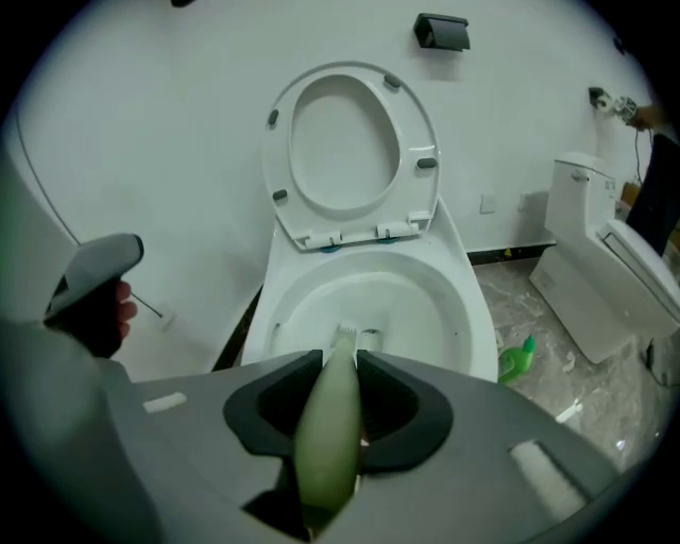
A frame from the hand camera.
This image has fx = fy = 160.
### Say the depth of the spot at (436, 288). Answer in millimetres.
Approximately 266mm.

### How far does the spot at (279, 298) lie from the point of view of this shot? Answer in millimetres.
Around 305mm.

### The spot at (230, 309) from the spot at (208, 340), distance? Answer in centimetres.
They're about 18cm apart.

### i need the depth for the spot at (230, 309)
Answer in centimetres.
Looks like 71cm.

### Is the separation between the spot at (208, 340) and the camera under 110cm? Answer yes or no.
Yes

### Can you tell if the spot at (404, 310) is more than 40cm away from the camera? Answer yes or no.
No

